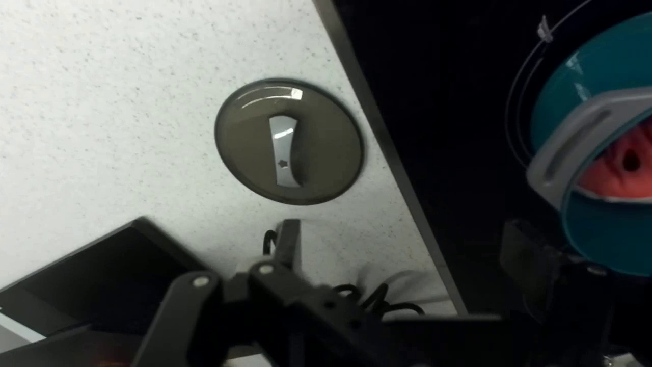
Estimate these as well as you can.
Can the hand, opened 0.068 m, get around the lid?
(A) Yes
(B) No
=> B
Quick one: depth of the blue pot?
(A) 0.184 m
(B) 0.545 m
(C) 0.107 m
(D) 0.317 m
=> A
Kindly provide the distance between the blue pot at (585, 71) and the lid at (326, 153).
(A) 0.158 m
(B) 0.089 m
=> A
